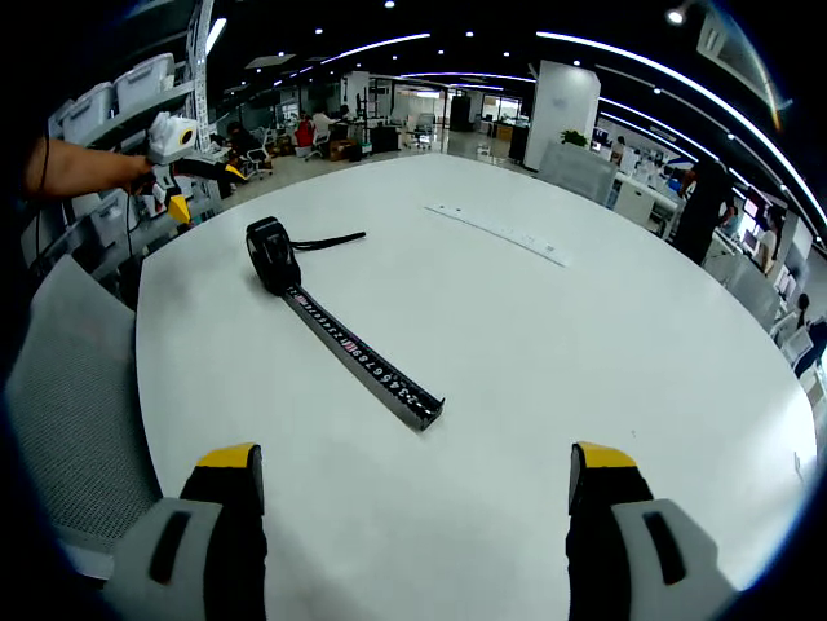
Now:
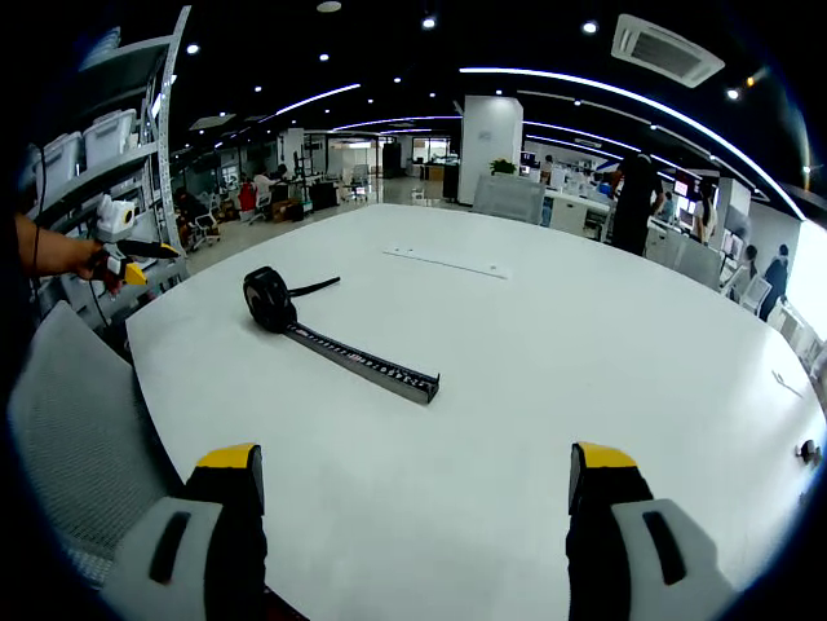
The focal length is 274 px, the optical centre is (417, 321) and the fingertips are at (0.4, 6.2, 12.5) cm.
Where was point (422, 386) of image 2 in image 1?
[421, 406]
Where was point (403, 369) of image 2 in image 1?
[402, 377]
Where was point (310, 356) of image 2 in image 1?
[303, 330]
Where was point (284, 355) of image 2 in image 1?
[278, 324]
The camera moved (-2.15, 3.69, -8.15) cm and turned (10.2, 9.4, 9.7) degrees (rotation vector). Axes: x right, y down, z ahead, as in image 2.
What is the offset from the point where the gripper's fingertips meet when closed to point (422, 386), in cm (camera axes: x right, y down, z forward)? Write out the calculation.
Same point in image 1: (421, 406)
Lens distortion: small
Without the rotation = (421, 406) rotated by (-10.2, -9.4, -9.7) degrees = (394, 466)
Shift in y = 466 − 386 = 80 px
Pixels from centre = 466 − 321 = 145 px
Depth = (focal length × move down − pixels from centre × move ahead) / shift = (274 × 3.69 − 145 × (-8.15)) / 80 = (1011.06 − (-1181.75)) / 80 = 2192.81 / 80 = 27.4 cm
Right of the camera = (x − centre x) × depth / focal length = (422 − 417) × 27.4 / 274 = 0.5 cm
Down from the camera = (y − centre y) × depth / focal length = (386 − 321) × 27.4 / 274 = 6.5 cm
From the fingertips = (right, down, depth) − fingertips = (0.5, 6.5, 27.4) − (0.4, 6.2, 12.5) = (0.1, 0.3, 14.9) cm
Between the fingers? no
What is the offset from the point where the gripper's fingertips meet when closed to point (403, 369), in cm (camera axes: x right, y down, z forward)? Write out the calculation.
Same point in image 1: (402, 377)
Lens distortion: small
Without the rotation = (402, 377) rotated by (-10.2, -9.4, -9.7) degrees = (369, 438)
Shift in y = 438 − 369 = 69 px
Pixels from centre = 438 − 321 = 117 px
Depth = (focal length × move down − pixels from centre × move ahead) / shift = (274 × 3.69 − 117 × (-8.15)) / 69 = (1011.06 − (-953.55)) / 69 = 1964.61 / 69 = 28.5 cm
Right of the camera = (x − centre x) × depth / focal length = (403 − 417) × 28.5 / 274 = -1.5 cm
Down from the camera = (y − centre y) × depth / focal length = (369 − 321) × 28.5 / 274 = 5.0 cm
From the fingertips = (right, down, depth) − fingertips = (-1.5, 5.0, 28.5) − (0.4, 6.2, 12.5) = (-1.9, -1.2, 16.0) cm
Between the fingers? no
